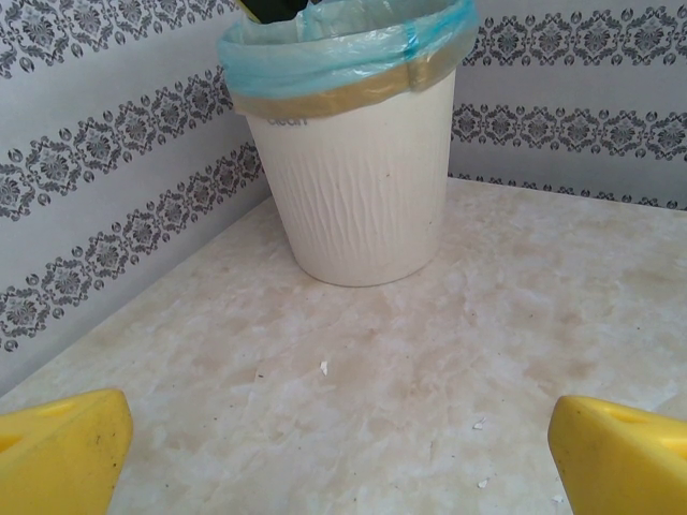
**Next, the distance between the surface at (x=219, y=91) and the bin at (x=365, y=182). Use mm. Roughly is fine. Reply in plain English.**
The straight-line distance between the surface at (x=219, y=91) and the bin at (x=365, y=182) is 364 mm.

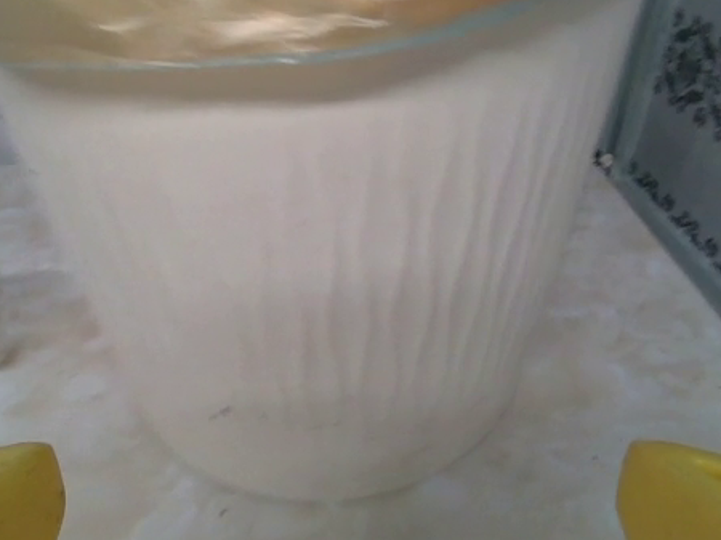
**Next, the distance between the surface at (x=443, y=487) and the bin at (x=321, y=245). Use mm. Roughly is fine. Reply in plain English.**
The straight-line distance between the surface at (x=443, y=487) and the bin at (x=321, y=245) is 166 mm.

